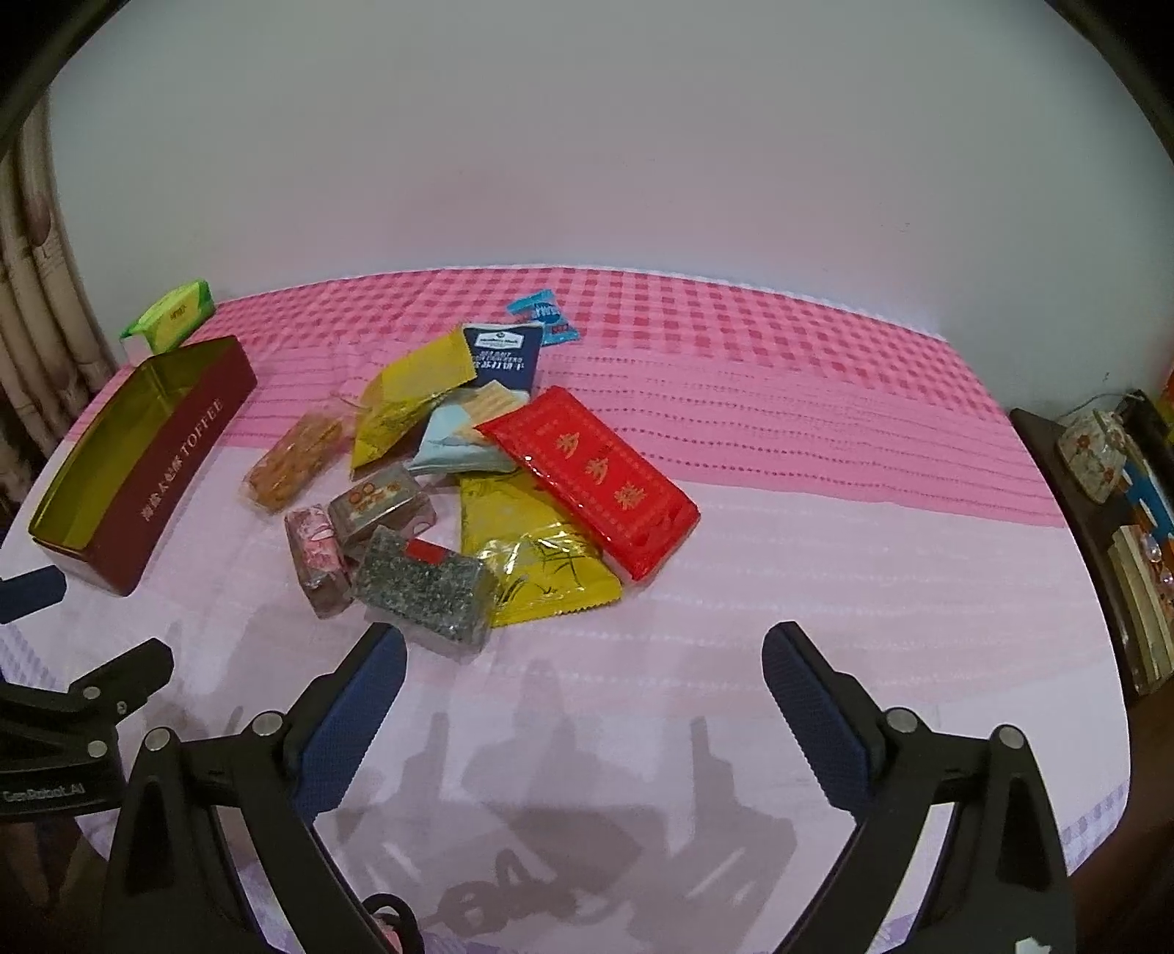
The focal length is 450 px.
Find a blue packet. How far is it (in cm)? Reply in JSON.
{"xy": [503, 352], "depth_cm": 26.3}
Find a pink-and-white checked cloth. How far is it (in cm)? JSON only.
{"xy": [601, 783], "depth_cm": 15.2}
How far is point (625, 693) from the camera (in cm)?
17.6
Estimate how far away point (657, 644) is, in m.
0.191
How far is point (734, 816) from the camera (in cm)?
14.0
